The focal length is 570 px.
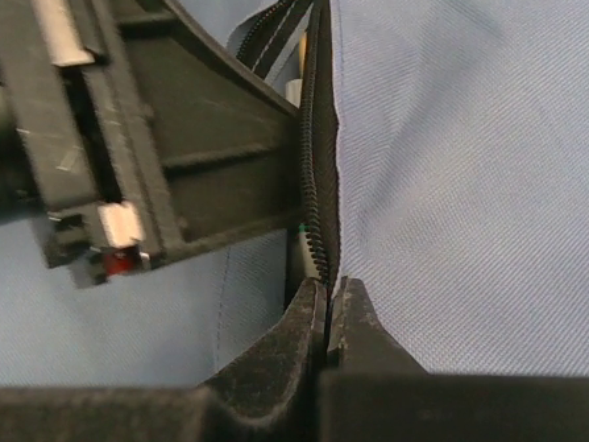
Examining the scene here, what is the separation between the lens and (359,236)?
6.72 inches

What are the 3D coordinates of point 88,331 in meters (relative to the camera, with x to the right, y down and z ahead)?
(-0.080, 0.044, 0.235)

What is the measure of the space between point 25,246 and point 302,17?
0.466 ft

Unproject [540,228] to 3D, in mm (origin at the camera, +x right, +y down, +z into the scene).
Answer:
(78, 2, 173)

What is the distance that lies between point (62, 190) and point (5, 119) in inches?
0.91

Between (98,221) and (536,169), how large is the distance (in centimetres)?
13.2

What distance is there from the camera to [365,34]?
0.192 m

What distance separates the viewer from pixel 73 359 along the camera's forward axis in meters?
0.232

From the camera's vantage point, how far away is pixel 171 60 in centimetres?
15.7

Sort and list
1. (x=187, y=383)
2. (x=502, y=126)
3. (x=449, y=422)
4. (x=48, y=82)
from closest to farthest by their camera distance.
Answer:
(x=449, y=422) → (x=48, y=82) → (x=502, y=126) → (x=187, y=383)

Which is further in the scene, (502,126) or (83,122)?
(502,126)

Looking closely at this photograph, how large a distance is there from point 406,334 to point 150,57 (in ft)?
0.335

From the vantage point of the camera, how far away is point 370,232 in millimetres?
172

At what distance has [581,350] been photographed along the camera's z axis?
16.1 centimetres

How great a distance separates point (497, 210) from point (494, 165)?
0.59 inches

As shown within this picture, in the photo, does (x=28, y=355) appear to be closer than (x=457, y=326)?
No

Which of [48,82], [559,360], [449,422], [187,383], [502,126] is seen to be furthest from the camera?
[187,383]

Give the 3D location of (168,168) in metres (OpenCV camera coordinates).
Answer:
(-0.031, -0.013, 0.150)

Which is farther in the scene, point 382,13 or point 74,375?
point 74,375

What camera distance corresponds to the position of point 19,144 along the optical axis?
5.24 inches

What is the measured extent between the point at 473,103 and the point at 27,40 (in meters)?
0.128

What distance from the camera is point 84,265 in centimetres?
13.8

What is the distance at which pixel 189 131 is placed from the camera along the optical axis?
0.513ft
